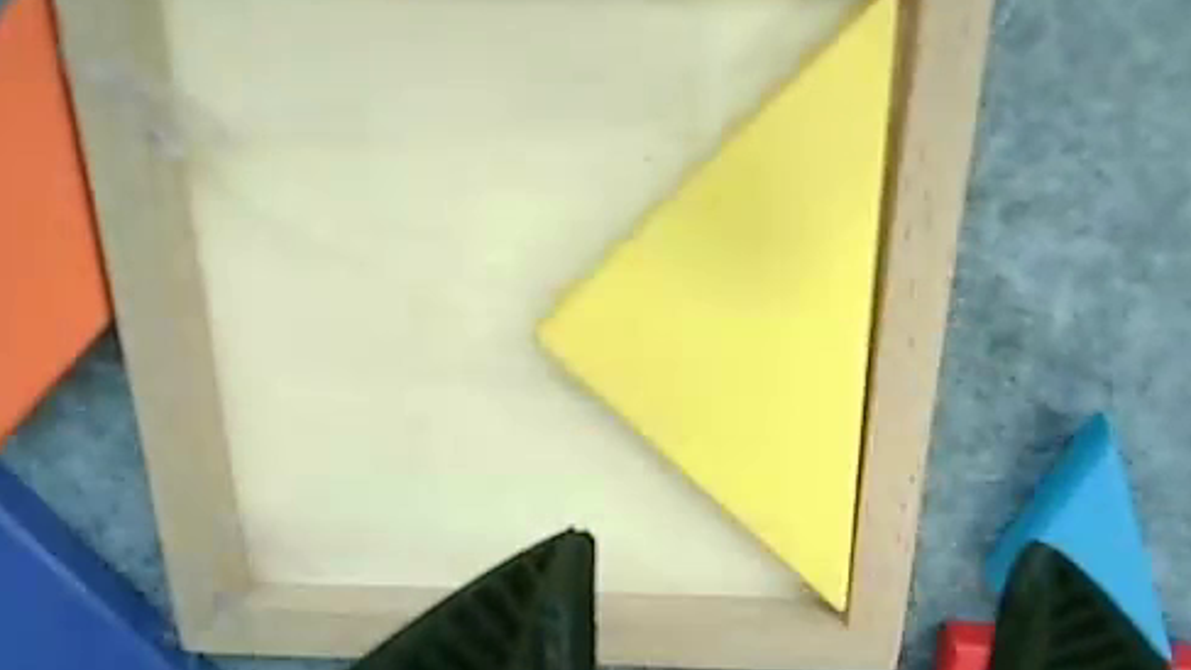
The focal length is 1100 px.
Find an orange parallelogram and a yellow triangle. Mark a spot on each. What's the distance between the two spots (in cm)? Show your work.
Orange parallelogram: at (1, 250), depth ~ 15.9 cm
Yellow triangle: at (752, 343), depth ~ 16.2 cm
Difference across the image ~ 10.9 cm
Depth difference = 16.2 - 15.9 = 0.3 cm
Distance = sqrt(difference across the image**2 + depth difference**2) = sqrt(10.9**2 + 0.3**2) = 10.9 cm
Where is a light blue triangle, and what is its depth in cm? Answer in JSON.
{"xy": [1087, 519], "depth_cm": 17.1}
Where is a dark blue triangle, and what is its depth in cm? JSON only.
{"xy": [20, 588], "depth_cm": 18.2}
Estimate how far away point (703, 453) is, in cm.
16.9
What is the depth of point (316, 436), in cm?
17.7
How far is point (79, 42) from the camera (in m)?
0.147
